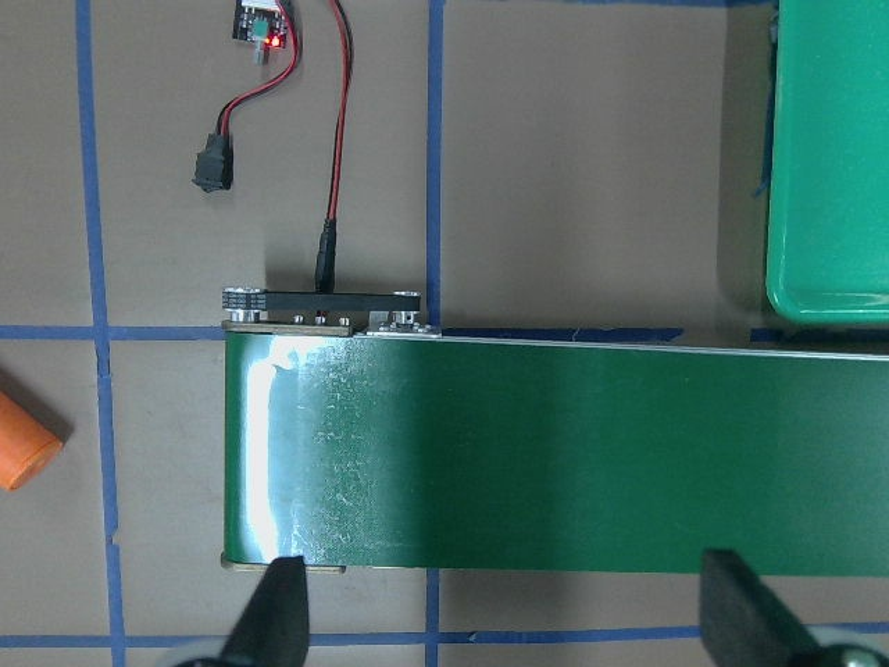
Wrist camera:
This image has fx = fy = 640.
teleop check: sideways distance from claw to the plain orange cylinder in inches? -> 12.1 inches to the left.
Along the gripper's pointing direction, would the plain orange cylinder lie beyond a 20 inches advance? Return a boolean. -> False
